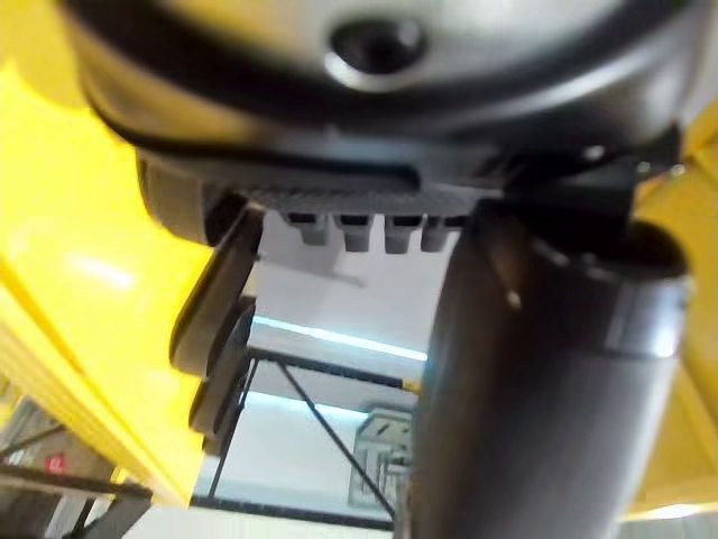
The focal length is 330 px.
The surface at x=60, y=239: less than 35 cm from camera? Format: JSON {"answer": true}
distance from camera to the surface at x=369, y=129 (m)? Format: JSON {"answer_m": 0.044}
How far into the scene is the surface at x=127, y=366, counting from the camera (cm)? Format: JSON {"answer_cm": 30.4}
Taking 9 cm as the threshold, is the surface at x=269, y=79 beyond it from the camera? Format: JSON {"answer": false}
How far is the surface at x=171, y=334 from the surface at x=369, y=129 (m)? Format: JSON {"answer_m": 0.432}
